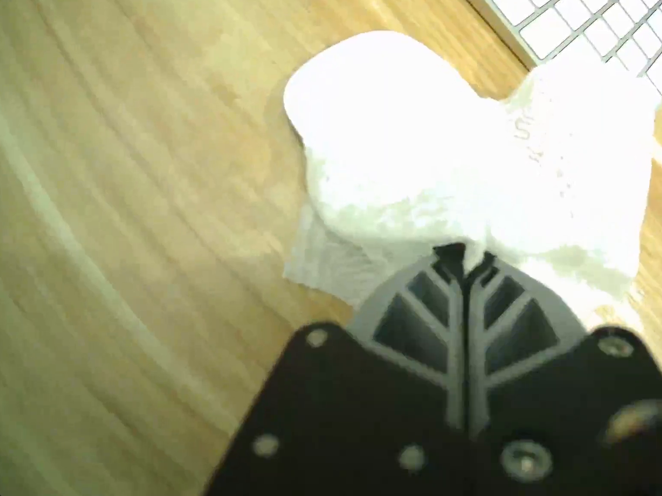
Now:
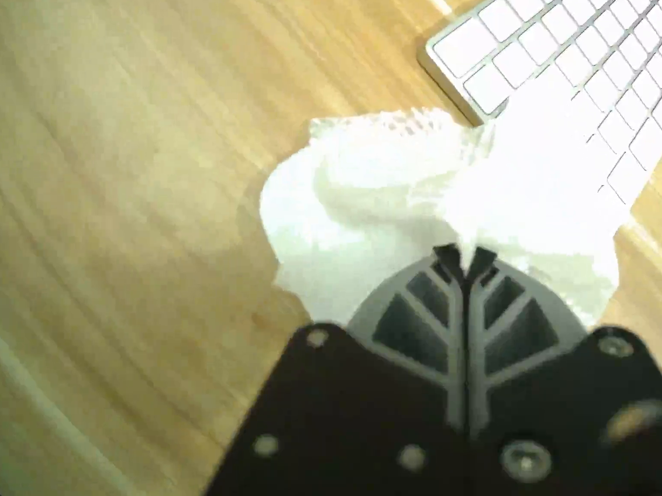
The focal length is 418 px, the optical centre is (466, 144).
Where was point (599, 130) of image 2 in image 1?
[617, 53]
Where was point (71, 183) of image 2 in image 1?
[143, 53]
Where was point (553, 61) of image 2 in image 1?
out of view
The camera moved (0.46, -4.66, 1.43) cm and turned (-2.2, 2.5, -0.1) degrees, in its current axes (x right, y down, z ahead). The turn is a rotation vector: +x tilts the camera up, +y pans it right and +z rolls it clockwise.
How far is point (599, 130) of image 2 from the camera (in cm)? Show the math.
In image 1: (617, 53)
Lens distortion: small
Corrected for the turn = (617, 53) rotated by (2.2, -2.5, 0.1) degrees = (598, 38)
Shift in y = 38 − 130 = -92 px
Pixels from centre = 38 − 144 = -106 px
Depth = (focal length × move down − pixels from centre × move ahead) ÷ shift = (418 × (-4.66) − (-106) × 1.43) ÷ (-92) = (-1947.88 − (-151.58)) ÷ (-92) = -1796.3 ÷ (-92) = 19.5 cm
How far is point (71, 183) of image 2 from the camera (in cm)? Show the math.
In image 1: (143, 53)
Lens distortion: too large to triangulate
Depth ≈ 10.5 cm
